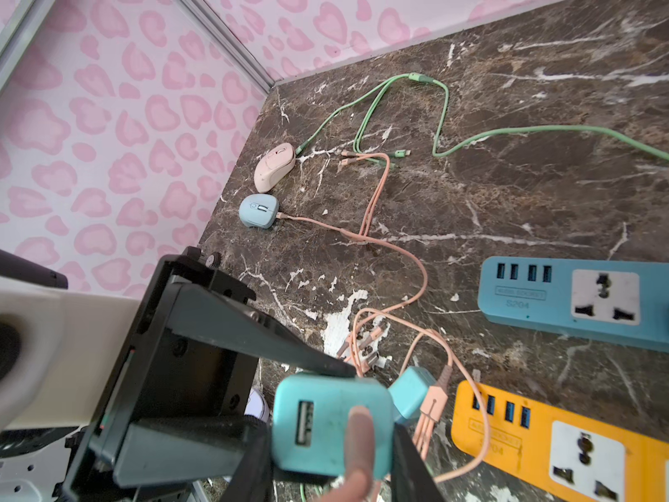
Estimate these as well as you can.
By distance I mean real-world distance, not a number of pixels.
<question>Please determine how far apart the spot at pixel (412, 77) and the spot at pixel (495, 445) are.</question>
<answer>about 423 mm</answer>
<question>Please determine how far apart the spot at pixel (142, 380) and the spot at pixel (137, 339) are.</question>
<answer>about 19 mm</answer>
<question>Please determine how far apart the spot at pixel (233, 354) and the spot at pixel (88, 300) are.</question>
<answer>about 72 mm</answer>
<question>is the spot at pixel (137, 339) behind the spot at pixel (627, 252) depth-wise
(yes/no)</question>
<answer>no</answer>
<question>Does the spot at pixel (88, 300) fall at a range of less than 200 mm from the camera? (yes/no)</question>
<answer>yes</answer>
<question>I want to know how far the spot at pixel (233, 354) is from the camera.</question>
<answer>about 155 mm</answer>
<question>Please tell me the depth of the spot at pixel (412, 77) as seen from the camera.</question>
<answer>about 415 mm</answer>
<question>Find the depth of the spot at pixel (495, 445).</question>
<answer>about 207 mm</answer>
